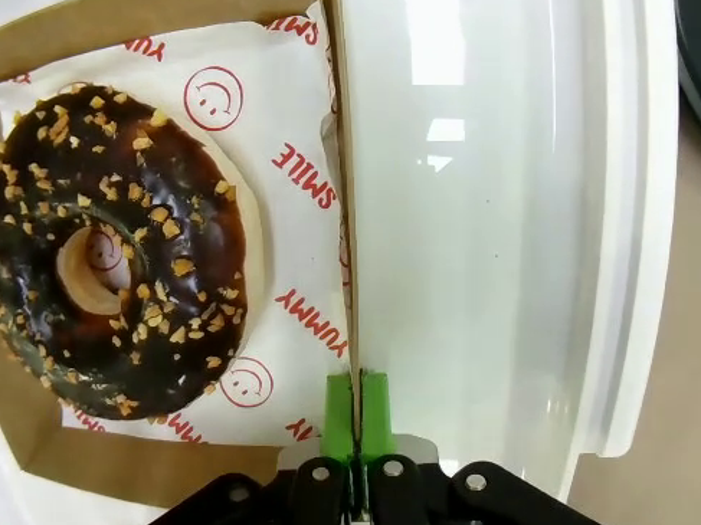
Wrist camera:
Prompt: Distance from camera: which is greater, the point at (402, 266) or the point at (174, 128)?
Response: the point at (402, 266)

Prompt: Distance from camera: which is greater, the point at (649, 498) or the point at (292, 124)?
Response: the point at (649, 498)

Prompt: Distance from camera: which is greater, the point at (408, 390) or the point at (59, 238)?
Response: the point at (408, 390)

